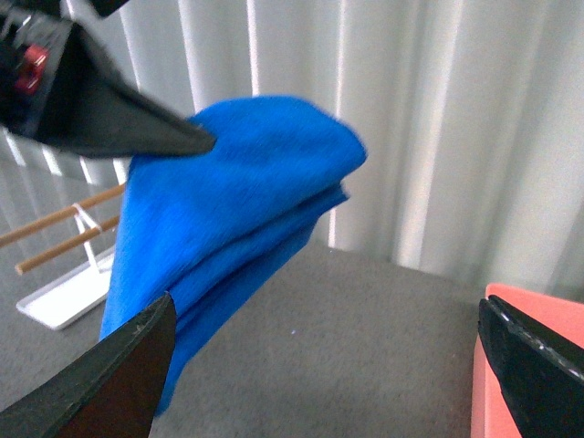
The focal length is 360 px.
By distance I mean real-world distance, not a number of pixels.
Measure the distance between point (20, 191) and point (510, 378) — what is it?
127.0 centimetres

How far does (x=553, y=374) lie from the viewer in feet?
0.244

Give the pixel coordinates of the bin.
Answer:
[529, 311]

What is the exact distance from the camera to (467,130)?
1.706 feet

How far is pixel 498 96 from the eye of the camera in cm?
49.3

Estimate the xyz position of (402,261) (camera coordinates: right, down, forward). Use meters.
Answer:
(0.203, 0.069, 0.666)

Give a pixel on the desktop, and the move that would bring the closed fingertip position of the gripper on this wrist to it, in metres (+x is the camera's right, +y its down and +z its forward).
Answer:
(347, 329), offset (0.071, 0.130, 0.422)

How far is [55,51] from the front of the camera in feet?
0.525

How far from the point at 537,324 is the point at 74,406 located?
98mm

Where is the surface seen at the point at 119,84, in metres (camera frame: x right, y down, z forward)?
(-0.082, -0.066, 0.172)

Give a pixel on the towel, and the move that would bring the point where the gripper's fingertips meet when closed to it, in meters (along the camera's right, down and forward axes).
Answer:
(229,202), offset (-0.039, -0.033, 0.079)

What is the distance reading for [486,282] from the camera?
0.625m

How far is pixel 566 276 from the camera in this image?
0.556 meters

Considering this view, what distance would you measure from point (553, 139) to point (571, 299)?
0.920 ft

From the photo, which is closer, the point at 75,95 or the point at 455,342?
the point at 75,95

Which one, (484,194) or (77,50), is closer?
(77,50)

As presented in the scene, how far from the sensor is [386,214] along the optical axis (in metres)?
0.675

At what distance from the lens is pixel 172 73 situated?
712 millimetres

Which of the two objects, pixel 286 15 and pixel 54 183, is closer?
pixel 286 15

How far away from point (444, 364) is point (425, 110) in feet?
1.167
